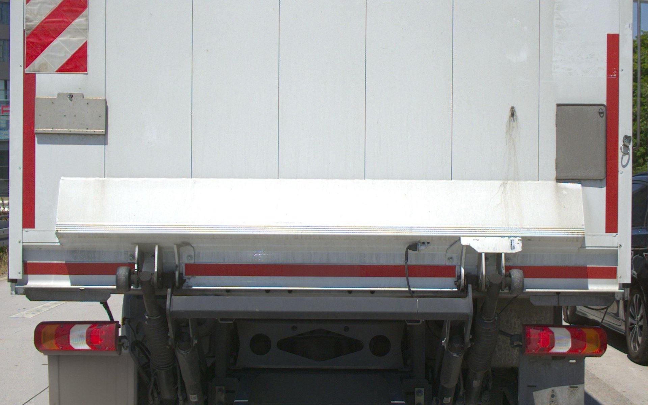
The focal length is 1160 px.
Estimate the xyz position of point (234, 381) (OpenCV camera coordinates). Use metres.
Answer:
(-0.39, 0.82, 5.18)

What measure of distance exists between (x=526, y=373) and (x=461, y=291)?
1.18 m

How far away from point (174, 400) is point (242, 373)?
363 millimetres

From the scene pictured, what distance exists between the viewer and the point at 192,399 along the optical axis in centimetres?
493

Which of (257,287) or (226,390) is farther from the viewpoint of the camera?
(226,390)

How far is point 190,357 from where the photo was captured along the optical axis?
6.92m

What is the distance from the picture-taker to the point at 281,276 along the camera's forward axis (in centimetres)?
463

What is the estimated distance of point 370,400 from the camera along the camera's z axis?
523 centimetres

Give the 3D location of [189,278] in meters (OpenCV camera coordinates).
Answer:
(-0.54, 0.32, 4.70)

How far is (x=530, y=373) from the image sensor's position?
5715 millimetres

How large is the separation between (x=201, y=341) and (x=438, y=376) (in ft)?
6.74

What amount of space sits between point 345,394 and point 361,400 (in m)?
0.08

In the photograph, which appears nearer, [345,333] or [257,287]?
[257,287]

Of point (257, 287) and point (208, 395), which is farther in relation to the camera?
point (208, 395)

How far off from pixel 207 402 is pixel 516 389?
1.39 metres

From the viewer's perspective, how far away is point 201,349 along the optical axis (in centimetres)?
693

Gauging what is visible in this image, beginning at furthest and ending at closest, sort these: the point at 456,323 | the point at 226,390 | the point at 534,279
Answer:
the point at 456,323 → the point at 226,390 → the point at 534,279

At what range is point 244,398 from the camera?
5059mm

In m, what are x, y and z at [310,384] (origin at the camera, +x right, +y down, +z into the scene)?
(-0.05, 0.84, 5.24)

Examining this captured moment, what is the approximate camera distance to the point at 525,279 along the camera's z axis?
4.67 m

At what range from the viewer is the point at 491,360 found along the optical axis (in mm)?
5813

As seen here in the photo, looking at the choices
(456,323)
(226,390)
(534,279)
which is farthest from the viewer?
(456,323)

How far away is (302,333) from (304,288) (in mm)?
353
